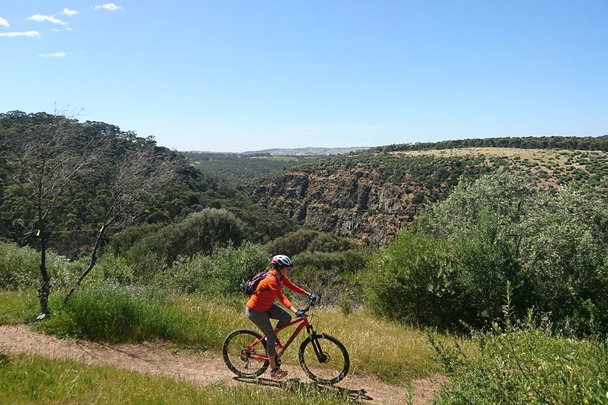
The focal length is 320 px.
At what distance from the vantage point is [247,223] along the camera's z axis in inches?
2076

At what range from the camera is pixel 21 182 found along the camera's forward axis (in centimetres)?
772

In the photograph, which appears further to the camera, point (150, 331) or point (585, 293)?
point (585, 293)

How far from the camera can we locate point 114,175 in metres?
9.47

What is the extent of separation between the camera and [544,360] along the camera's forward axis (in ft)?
10.1

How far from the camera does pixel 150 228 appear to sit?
34969 millimetres

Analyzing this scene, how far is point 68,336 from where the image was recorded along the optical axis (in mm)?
6703

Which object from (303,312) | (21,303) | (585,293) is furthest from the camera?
(585,293)

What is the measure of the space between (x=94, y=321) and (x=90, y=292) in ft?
2.73

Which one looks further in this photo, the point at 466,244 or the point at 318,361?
the point at 466,244

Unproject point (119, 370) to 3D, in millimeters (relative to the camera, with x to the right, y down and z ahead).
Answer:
(-2977, 2715, 5227)

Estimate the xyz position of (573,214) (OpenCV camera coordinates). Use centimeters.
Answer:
(1141, 51, 1375)

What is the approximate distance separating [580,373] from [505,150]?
81.8m

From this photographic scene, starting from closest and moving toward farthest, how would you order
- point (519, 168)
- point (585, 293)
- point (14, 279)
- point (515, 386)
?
point (515, 386) < point (585, 293) < point (14, 279) < point (519, 168)

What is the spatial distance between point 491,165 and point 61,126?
64895 millimetres

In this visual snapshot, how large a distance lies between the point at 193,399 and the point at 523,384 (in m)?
3.90

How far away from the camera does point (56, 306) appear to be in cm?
750

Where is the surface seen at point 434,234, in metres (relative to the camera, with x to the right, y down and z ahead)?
(6.20, 1.54, 15.45)

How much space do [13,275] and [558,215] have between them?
853 inches

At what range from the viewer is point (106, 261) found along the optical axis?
685 inches

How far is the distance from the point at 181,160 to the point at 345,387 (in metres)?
8.35

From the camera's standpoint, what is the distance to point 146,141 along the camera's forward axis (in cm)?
4525
